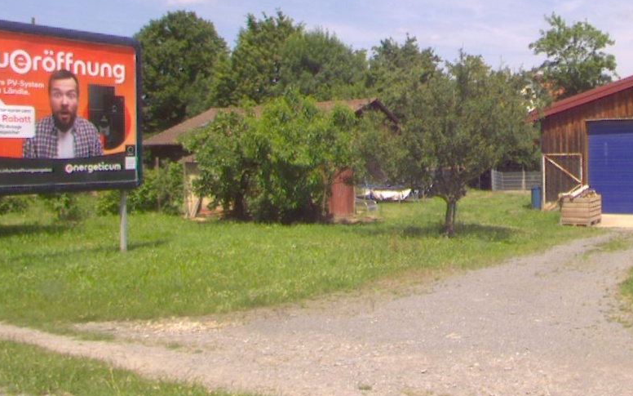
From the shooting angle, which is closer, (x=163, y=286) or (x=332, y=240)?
(x=163, y=286)

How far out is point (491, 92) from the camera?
1920 centimetres

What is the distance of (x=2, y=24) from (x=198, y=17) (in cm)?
5001

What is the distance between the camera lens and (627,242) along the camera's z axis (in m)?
18.8

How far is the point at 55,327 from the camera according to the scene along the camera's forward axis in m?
10.1

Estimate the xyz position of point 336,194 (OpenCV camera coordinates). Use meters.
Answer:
(0.69, -0.11, 25.28)

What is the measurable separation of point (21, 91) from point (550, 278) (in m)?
9.61

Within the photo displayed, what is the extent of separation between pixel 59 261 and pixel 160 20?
51911 mm

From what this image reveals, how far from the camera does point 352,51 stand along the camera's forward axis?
55.9m

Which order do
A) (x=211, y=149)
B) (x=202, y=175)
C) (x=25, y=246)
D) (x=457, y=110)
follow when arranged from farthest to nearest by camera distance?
(x=202, y=175) > (x=211, y=149) > (x=457, y=110) > (x=25, y=246)

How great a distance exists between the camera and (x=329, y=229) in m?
20.4

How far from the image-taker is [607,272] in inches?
549

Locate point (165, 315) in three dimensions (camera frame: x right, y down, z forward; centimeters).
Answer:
(-189, 145, 1092)

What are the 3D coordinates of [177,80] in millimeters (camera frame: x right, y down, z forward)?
(-9777, -8215, 60175)

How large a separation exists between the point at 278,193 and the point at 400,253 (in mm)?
5747

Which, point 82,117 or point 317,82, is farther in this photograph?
point 317,82

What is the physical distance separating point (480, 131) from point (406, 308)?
8814 millimetres

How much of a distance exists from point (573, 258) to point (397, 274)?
442 cm

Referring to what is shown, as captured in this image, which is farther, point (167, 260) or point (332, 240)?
point (332, 240)

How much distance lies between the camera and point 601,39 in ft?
191

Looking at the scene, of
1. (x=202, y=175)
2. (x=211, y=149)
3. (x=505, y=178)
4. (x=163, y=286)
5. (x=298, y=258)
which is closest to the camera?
(x=163, y=286)

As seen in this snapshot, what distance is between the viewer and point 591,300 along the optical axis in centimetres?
1116

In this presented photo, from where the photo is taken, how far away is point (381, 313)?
10733mm
